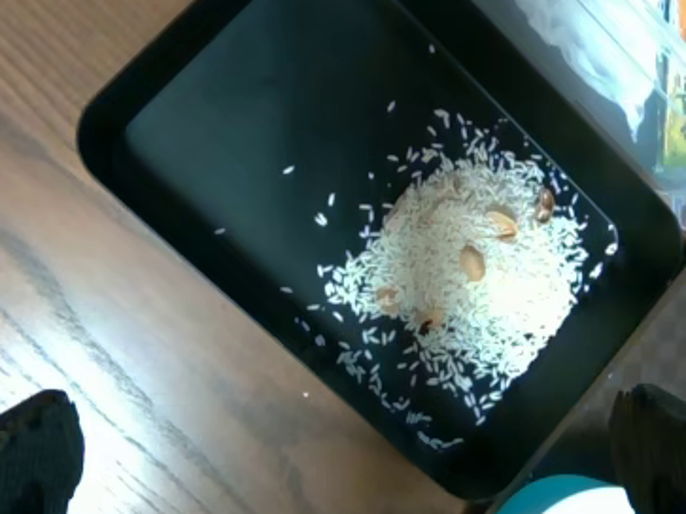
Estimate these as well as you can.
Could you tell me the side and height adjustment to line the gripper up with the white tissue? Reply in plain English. 4.7 inches right and 0.9 inches up should do it.
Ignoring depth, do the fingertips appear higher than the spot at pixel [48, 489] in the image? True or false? True.
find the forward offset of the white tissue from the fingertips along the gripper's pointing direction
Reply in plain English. 9.9 inches in the pointing direction.
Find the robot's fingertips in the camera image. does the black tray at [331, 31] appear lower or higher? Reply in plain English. The black tray at [331, 31] is higher in the camera image.
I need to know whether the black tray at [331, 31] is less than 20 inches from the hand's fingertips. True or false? True.
